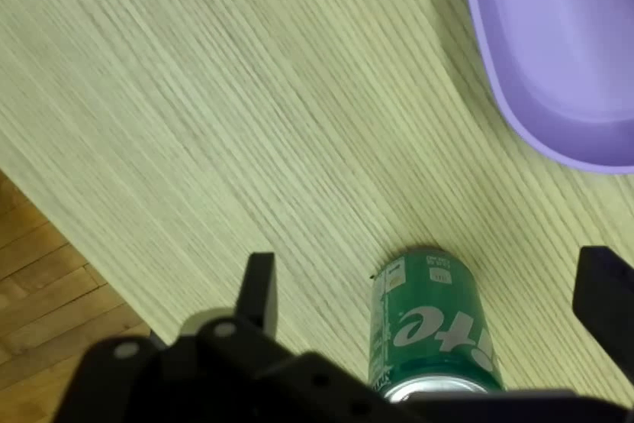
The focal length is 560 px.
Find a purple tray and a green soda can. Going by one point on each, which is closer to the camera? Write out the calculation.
Purple tray: pixel (633, 93), depth: about 25.9 cm
Green soda can: pixel (433, 356), depth: about 21.7 cm
Compare the depths: 21.7 < 25.9
Closer: green soda can
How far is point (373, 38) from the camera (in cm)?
26.1
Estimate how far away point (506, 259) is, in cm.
30.3
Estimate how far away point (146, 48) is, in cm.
27.2
